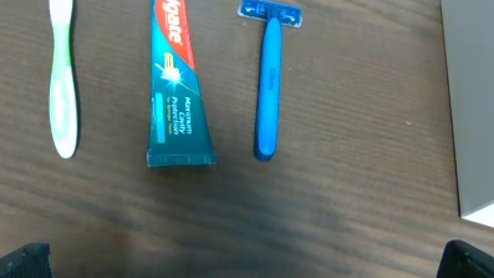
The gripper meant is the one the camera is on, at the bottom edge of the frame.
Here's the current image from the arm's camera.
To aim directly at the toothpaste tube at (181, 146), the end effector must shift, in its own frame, down.
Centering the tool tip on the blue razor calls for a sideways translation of 2.7 cm right.
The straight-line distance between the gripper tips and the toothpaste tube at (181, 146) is 11.4 cm.
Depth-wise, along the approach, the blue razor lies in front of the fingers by 20.1 cm.
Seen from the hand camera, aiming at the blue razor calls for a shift up.
